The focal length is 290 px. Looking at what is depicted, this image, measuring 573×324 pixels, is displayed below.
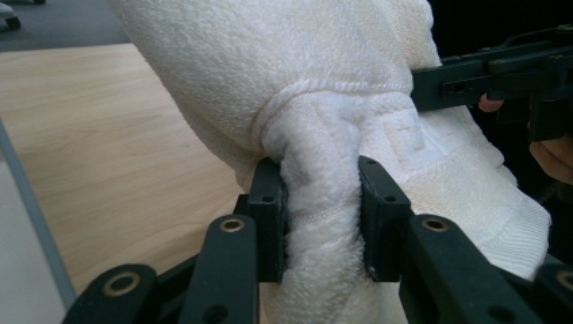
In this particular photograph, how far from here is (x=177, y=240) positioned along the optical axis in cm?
24.6

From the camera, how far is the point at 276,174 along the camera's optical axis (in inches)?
3.51

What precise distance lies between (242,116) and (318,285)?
0.052m

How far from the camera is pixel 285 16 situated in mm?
88

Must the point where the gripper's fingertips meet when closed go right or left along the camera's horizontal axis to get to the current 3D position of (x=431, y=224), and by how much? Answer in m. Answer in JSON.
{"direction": "right", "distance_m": 0.025}

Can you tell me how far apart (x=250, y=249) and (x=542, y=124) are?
18.6cm

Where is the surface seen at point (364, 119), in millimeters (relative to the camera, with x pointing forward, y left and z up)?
(106, -28, 15)

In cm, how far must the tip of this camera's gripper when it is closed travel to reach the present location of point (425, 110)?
9.8

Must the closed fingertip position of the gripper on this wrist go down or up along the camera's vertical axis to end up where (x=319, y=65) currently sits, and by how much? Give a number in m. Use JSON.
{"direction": "up", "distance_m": 0.037}

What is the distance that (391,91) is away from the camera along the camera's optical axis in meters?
0.126

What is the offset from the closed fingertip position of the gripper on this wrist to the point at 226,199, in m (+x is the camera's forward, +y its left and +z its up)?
(0.175, 0.069, -0.029)

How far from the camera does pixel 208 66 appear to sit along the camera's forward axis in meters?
0.080

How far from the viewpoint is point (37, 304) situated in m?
0.191

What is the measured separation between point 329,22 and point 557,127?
0.156m

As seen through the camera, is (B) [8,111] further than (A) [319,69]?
Yes

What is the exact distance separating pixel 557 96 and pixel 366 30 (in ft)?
0.326

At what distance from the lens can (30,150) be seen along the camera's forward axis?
0.900 feet

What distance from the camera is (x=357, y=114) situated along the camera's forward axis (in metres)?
0.100

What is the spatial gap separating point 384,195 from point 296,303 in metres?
0.037

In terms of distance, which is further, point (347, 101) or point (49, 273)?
point (49, 273)

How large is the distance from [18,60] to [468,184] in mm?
500

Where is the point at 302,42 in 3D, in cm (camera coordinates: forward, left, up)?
(8.8, -0.5, 3.6)

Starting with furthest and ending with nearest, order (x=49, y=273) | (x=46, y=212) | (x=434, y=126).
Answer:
1. (x=46, y=212)
2. (x=49, y=273)
3. (x=434, y=126)

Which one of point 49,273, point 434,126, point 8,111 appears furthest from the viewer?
point 8,111

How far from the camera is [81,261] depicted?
0.216m

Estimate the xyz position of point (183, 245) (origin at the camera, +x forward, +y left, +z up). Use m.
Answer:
(0.244, 0.087, -0.069)

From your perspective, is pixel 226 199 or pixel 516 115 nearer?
pixel 516 115
